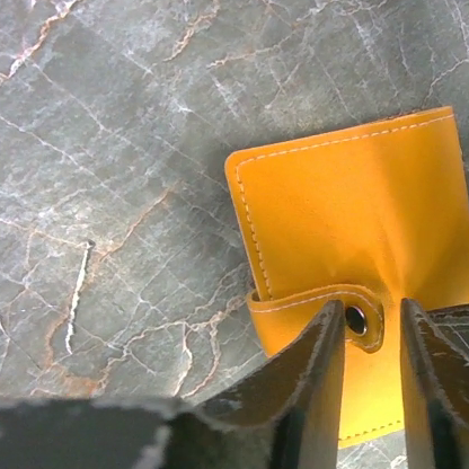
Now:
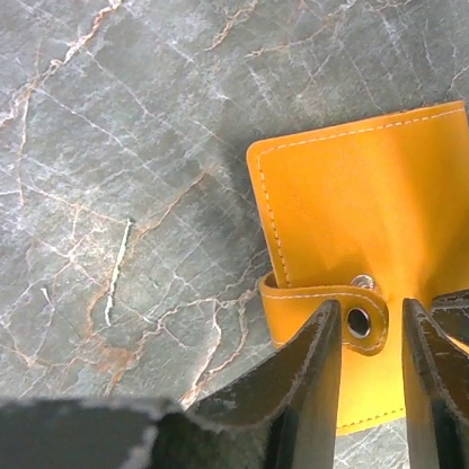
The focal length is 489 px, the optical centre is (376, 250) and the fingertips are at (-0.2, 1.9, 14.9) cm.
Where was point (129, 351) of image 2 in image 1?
[93, 379]
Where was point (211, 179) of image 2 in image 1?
[175, 197]
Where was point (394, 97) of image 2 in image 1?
[369, 105]
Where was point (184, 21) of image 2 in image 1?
[140, 30]
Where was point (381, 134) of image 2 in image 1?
[365, 143]
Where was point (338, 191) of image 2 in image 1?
[319, 202]
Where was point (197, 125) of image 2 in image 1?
[159, 140]
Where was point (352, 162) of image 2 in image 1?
[333, 173]
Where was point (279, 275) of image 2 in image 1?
[261, 289]
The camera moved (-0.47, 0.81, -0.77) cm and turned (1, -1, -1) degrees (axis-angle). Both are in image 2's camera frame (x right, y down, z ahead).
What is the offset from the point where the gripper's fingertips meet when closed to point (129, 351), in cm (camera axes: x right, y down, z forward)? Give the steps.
In image 1: (93, 379)
Lens distortion: small
With the camera's turn undone = (93, 379) rotated by (-1, 1, 1) degrees = (101, 382)
Parallax in y = 382 − 351 = 31 px
Pixels from centre = 382 − 250 = 132 px
Depth = (focal length × move down − pixels from centre × move ahead) / parallax = (489 × 0.81 − 132 × (-0.77)) / 31 = (396.09 − (-101.64)) / 31 = 497.73 / 31 = 16.1 cm
Right of the camera = (x − centre x) × depth / focal length = (129 − 376) × 16.1 / 489 = -8.1 cm
Down from the camera = (y − centre y) × depth / focal length = (351 − 250) × 16.1 / 489 = 3.3 cm
From the fingertips = (right, down, depth) − fingertips = (-8.1, 3.3, 16.1) − (-0.2, 1.9, 14.9) = (-7.9, 1.4, 1.2) cm
Would the fingertips close on that exact spot? no
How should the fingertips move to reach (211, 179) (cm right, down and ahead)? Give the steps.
In image 1: (175, 197)
Lens distortion: small
With the camera's turn undone = (175, 197) rotated by (-1, 1, 1) degrees = (186, 203)
Parallax in x = 186 − 211 = -25 px
Pixels from centre = 186 − 376 = -190 px
Depth = (focal length × move right − pixels from centre × move ahead) / parallax = (489 × (-0.47) − (-190) × (-0.77)) / (-25) = (-229.83 − 146.3) / (-25) = -376.13 / (-25) = 15.0 cm
Right of the camera = (x − centre x) × depth / focal length = (211 − 376) × 15.0 / 489 = -5.1 cm
Down from the camera = (y − centre y) × depth / focal length = (179 − 250) × 15.0 / 489 = -2.2 cm
From the fingertips = (right, down, depth) − fingertips = (-5.1, -2.2, 15.0) − (-0.2, 1.9, 14.9) = (-4.9, -4.1, 0.1) cm
Would the fingertips close on that exact spot? no
